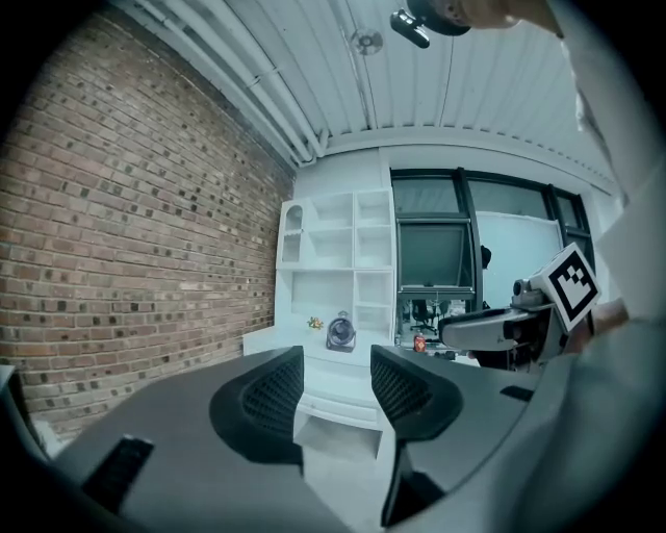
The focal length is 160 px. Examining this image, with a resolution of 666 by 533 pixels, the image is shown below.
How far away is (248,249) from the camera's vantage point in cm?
121.0

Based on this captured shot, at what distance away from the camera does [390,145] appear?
145.9 cm

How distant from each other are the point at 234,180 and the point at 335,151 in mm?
1236

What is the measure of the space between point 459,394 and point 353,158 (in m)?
2.103

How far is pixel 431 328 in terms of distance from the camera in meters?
1.592

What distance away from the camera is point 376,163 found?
1.553m

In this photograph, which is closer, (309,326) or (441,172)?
(309,326)

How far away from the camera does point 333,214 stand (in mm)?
1524

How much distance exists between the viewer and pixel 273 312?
1.505 metres

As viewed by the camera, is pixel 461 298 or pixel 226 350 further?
pixel 461 298

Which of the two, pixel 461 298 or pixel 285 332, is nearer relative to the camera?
pixel 285 332

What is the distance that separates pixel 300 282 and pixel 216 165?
4.138ft

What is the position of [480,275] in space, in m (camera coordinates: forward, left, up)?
(1.299, -1.515, -0.078)

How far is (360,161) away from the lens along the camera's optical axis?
161.5 centimetres

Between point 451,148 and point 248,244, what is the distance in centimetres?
228.4

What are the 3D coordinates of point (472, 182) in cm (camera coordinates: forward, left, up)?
(144.9, -172.5, 106.4)

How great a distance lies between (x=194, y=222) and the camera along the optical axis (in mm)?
762

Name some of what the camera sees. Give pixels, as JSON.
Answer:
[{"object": "drawer", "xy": [339, 436]}]
